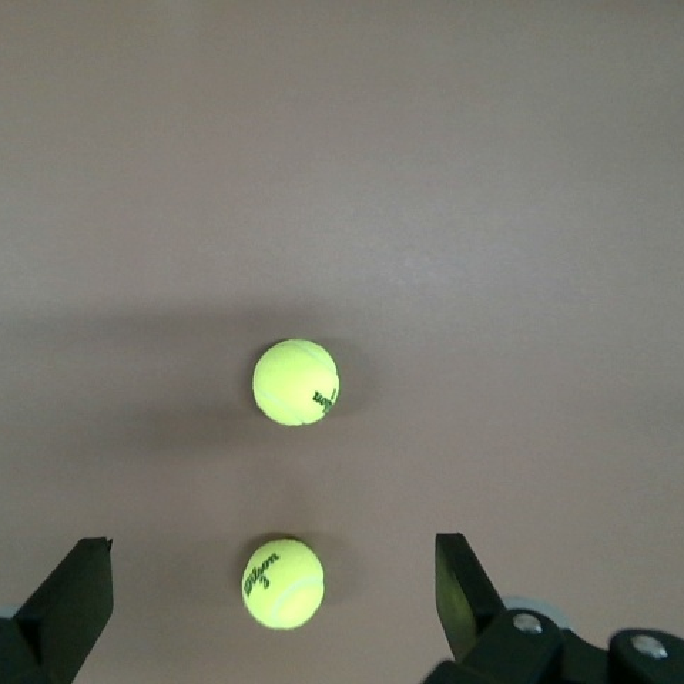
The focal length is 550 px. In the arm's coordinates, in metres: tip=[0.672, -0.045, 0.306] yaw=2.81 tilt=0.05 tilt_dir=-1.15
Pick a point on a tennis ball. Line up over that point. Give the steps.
Tennis ball: at (295, 378)
Going straight down, the gripper lands at: (303, 397)
Error right in the picture ≈ -0.006 m
Error up in the picture ≈ 0.014 m
Picture right, in the arm's axes = (cos(yaw), sin(yaw)) = (cos(2.81), sin(2.81)) = (-0.946, 0.326)
Picture up, in the arm's axes = (-sin(yaw), cos(yaw)) = (-0.326, -0.946)
Move = error right × picture right + error up × picture up = -0.006 × (-0.946, 0.326) + 0.014 × (-0.326, -0.946) = (0.001, -0.015) m
Target = tip + move = (0.672, -0.045) + (0.001, -0.015) = (0.673, -0.060) m
Length of the move = √(0.001² + (-0.015)²) = 0.015 m
Lined up already (within 0.02 m)? 0.015 < 0.02, so yes
